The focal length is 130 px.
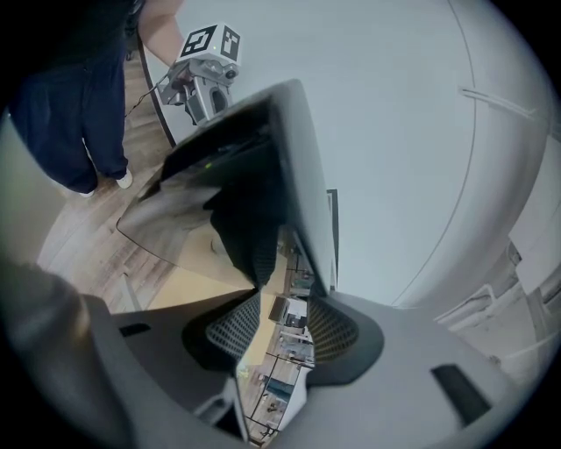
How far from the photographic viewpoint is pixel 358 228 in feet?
3.064

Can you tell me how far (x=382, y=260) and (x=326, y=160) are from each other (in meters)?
1.082

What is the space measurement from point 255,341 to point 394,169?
4.792ft

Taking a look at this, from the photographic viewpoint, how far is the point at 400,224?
785 mm

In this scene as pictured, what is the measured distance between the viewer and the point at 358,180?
70.9 centimetres

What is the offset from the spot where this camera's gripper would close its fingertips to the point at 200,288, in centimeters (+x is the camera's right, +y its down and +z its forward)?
(-33.5, 21.5, 36.3)

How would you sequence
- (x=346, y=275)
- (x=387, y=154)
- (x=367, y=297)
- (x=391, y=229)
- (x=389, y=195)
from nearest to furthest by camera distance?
(x=387, y=154), (x=389, y=195), (x=391, y=229), (x=346, y=275), (x=367, y=297)

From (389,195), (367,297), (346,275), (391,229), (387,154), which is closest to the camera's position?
(387,154)

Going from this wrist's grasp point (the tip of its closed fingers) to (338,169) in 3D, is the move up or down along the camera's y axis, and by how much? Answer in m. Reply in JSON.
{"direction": "up", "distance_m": 0.371}

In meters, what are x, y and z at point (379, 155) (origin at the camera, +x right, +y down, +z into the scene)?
(0.526, -0.371, 0.579)

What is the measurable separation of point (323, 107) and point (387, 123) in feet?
1.095

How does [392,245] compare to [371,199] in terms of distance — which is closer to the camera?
[371,199]

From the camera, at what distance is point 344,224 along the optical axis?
953mm

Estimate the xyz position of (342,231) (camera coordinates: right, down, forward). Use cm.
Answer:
(47.9, 6.5, 100.3)

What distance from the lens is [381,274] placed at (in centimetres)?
120.6

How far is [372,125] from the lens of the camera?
49.7cm

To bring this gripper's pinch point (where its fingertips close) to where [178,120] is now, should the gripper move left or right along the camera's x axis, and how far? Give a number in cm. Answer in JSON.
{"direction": "left", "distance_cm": 84.4}

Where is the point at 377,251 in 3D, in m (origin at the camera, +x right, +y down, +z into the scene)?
(0.845, 0.244, 1.019)

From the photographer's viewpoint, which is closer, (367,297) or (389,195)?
(389,195)

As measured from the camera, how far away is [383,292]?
4.703 ft

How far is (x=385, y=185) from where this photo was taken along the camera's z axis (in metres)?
0.668

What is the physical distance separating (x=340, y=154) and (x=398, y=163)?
1.116ft

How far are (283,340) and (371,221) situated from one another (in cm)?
336.1

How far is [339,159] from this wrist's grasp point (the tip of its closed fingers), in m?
0.777

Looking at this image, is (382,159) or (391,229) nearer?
(382,159)

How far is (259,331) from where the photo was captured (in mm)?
846

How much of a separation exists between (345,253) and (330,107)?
111.9 centimetres
